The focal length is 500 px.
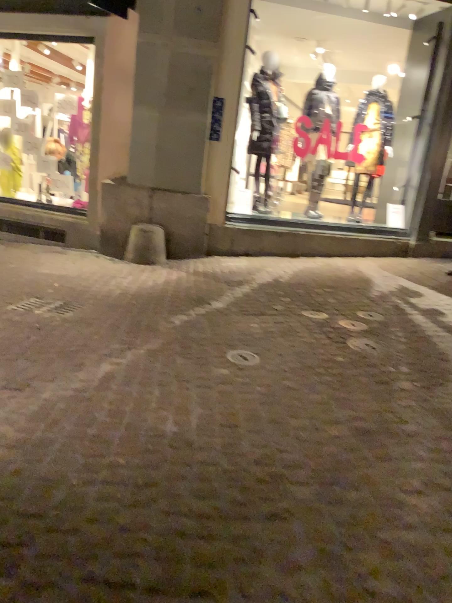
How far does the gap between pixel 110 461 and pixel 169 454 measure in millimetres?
231

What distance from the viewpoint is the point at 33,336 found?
319 centimetres

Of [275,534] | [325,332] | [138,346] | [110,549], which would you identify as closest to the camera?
[110,549]

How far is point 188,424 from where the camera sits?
2.25 m

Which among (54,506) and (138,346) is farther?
(138,346)

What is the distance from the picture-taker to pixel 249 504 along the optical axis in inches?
67.8

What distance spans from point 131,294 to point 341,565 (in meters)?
3.14

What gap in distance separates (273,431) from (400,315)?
2306mm

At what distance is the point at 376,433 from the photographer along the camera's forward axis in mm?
2273

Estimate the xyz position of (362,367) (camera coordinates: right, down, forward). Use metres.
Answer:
(0.83, 0.44, 3.03)

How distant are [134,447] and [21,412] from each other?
0.60 meters

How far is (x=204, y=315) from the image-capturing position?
151 inches

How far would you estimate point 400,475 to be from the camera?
1.96m

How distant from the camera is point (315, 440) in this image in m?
2.18

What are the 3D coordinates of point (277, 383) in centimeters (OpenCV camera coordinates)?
(29, 49, 273)

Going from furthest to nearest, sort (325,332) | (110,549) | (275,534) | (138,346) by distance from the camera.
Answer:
(325,332) > (138,346) > (275,534) > (110,549)

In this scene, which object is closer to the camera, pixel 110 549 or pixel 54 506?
pixel 110 549

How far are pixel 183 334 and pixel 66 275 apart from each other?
187cm

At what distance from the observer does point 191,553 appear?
1.48m

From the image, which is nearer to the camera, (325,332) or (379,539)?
(379,539)

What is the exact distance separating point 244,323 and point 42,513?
2302 millimetres

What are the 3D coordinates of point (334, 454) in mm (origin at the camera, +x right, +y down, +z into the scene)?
(454, 664, 2078)

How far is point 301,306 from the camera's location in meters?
4.22
